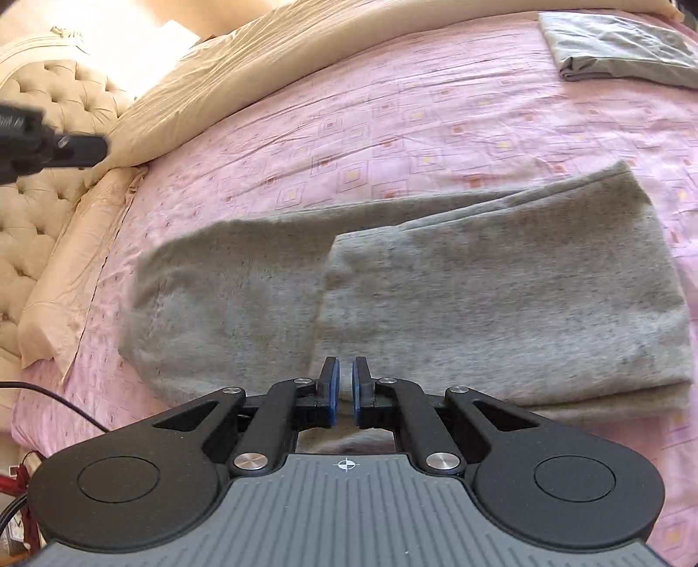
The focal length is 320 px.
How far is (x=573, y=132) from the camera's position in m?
0.234

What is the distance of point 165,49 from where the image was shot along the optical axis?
1.263m

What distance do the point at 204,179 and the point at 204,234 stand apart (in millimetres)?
239

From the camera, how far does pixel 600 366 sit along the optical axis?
0.435ft

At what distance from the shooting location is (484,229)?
214 millimetres

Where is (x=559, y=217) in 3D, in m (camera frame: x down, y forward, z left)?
(-0.051, 0.186, -0.148)

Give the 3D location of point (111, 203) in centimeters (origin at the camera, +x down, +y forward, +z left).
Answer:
(-25.1, 72.8, 66.5)

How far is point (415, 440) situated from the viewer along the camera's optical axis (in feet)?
0.210

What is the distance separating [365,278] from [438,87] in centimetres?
30.3

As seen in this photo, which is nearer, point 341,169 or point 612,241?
point 612,241

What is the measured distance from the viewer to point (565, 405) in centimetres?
14.4

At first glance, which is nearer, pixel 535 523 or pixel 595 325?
pixel 535 523

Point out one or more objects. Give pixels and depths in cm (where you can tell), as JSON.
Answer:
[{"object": "tufted headboard", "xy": [40, 178]}, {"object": "pink patterned bedsheet", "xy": [392, 109], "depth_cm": 36.9}, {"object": "grey pants", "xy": [436, 297], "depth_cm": 21.6}]

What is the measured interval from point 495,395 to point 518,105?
0.309 metres

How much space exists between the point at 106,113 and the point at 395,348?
1.515 meters

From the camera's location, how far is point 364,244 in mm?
247

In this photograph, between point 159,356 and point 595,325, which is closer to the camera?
point 595,325

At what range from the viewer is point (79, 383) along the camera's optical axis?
1.503ft
